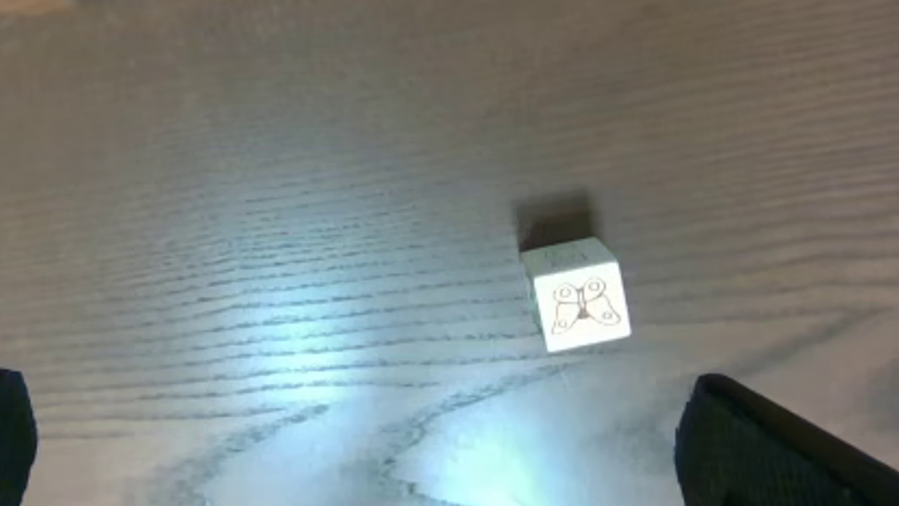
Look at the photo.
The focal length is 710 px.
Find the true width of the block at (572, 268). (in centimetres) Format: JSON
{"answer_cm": 3.0}
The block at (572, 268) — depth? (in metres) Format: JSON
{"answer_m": 0.247}
